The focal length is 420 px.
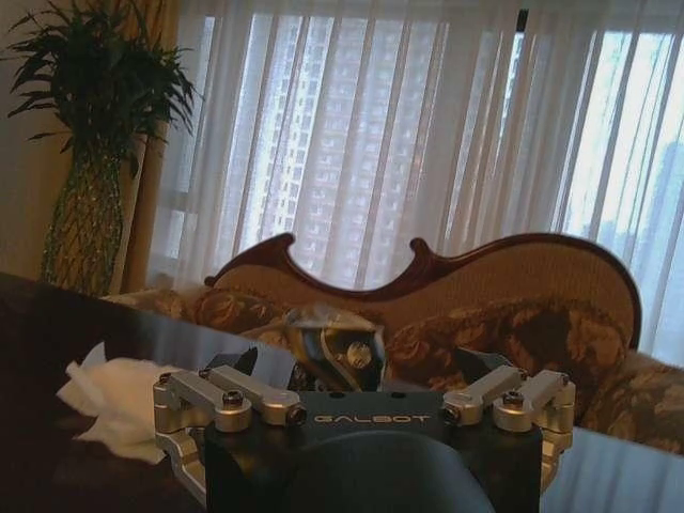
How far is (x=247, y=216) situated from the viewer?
7.968 ft

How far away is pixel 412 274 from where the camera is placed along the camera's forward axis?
163.0cm

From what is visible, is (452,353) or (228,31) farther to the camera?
(228,31)

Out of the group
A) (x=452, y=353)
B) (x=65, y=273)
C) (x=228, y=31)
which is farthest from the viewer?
(x=228, y=31)

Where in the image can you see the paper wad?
[115, 410]

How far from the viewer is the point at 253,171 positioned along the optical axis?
2418mm

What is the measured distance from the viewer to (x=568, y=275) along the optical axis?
4.669 feet

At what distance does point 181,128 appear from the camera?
252.3cm

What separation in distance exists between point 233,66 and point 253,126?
39.3 cm

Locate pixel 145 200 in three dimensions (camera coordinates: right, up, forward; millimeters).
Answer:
(-1151, 348, 2490)

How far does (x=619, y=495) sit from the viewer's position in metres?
0.297

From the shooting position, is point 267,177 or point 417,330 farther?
point 267,177

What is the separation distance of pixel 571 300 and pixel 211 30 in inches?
96.10

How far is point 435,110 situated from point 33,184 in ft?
7.490

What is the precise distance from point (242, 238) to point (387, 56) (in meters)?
1.290

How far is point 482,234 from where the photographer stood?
2127 millimetres

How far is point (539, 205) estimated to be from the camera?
2080 mm

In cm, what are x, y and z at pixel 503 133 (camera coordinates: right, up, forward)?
(84.0, 63.5, 210.7)
